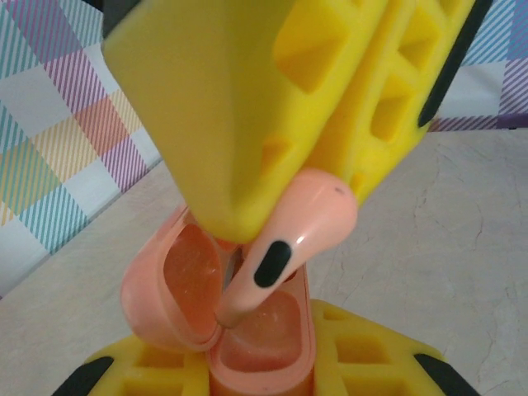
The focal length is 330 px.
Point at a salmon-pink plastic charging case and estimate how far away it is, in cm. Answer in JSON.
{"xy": [265, 340], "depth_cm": 6.8}
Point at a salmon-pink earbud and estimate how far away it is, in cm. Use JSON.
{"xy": [314, 216], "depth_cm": 4.6}
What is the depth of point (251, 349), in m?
0.066
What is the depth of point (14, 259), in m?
0.495
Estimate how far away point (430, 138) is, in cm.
51.4
